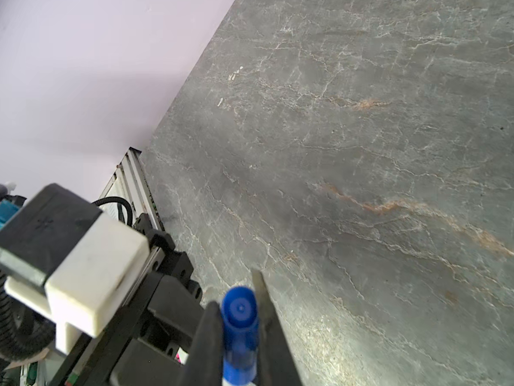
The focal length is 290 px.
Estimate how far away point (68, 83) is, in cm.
60.2
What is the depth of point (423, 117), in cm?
28.5
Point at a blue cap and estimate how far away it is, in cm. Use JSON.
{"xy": [238, 308], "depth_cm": 8.5}
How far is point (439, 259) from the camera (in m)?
0.24
